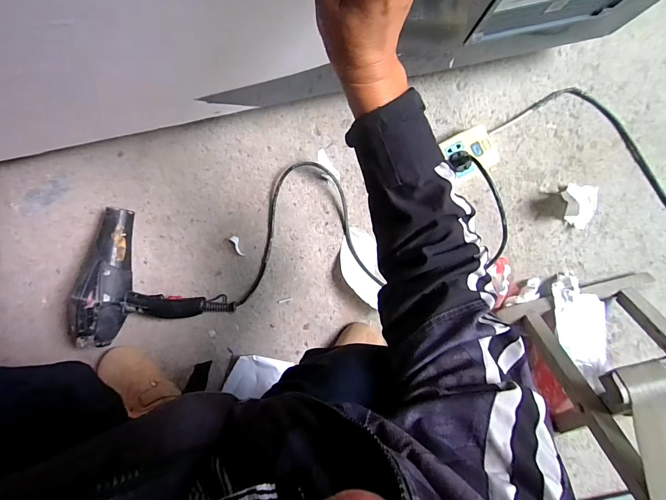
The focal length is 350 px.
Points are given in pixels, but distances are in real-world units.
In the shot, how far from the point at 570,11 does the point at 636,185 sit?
0.352 meters

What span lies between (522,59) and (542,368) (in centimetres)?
54.0

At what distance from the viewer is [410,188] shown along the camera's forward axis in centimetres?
31.2

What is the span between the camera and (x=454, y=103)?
0.619m

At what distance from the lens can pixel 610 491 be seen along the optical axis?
2.090ft

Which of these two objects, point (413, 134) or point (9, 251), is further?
point (9, 251)

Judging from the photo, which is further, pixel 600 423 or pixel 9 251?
pixel 9 251

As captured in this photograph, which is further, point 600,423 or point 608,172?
point 608,172

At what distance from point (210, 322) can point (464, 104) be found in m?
0.613

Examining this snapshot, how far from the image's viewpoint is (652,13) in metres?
0.590

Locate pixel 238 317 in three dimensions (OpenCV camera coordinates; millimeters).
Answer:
(-177, 126, 651)

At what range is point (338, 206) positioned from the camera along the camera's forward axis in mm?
631

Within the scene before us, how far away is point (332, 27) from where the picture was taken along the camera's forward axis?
252 millimetres

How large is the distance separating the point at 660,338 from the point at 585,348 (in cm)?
10.2

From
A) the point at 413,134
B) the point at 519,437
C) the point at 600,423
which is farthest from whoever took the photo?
the point at 600,423

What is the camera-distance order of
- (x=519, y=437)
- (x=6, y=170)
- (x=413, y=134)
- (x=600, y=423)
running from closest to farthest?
1. (x=519, y=437)
2. (x=413, y=134)
3. (x=600, y=423)
4. (x=6, y=170)

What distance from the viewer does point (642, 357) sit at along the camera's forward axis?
0.633 m

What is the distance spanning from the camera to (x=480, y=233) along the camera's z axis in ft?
2.123

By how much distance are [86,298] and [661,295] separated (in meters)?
0.996

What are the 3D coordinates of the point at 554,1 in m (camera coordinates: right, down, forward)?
(0.262, -0.294, 0.407)

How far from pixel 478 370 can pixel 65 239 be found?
0.717 meters

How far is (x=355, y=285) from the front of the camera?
608 mm

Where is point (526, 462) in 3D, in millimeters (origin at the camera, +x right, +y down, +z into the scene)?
(109, 120, 196)
